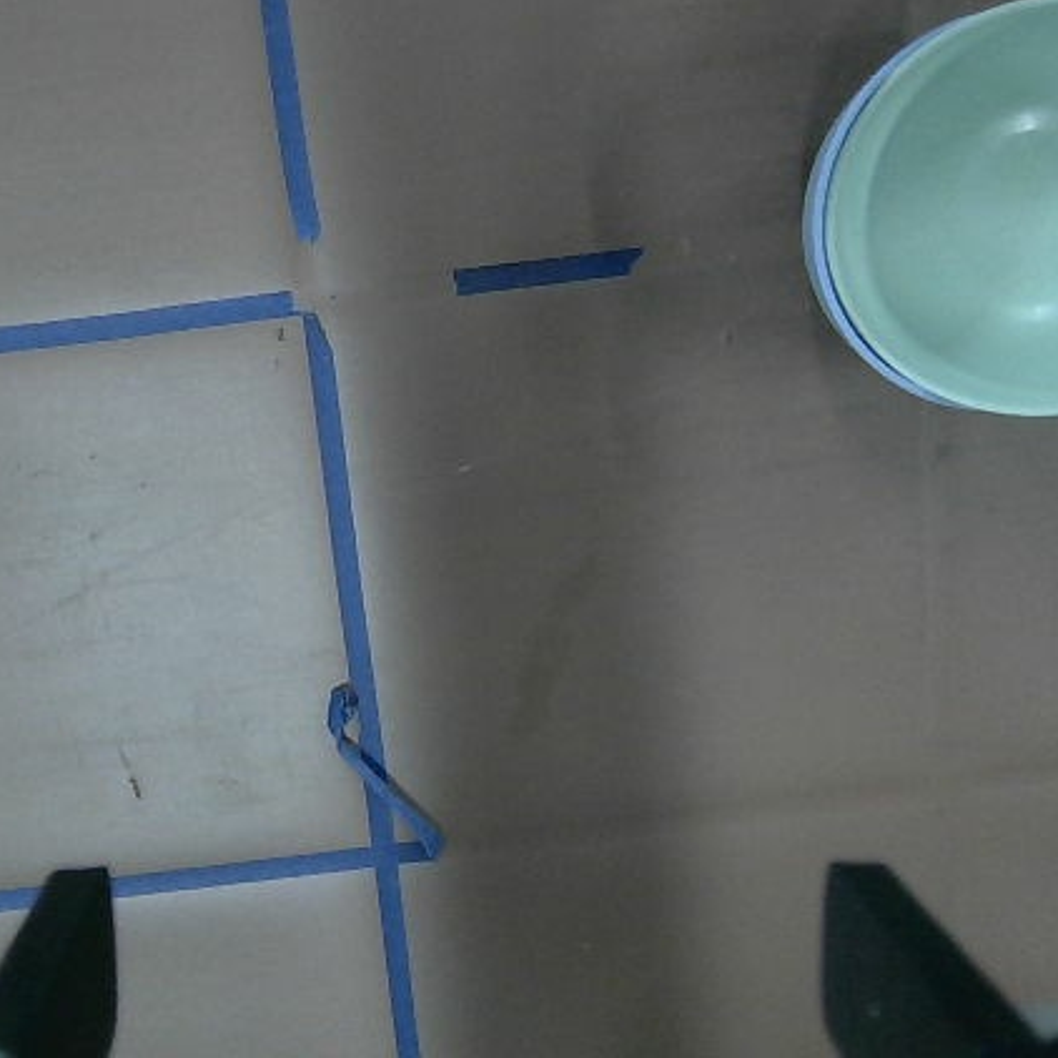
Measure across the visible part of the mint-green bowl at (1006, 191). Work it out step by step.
Actual span ≈ 13.5 cm
Opposite edges: (1002, 6), (1002, 412)
Span in pixels = 412 − 6 = 406 px
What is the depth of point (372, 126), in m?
0.44
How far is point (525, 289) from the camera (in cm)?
45.7
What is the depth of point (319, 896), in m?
0.51
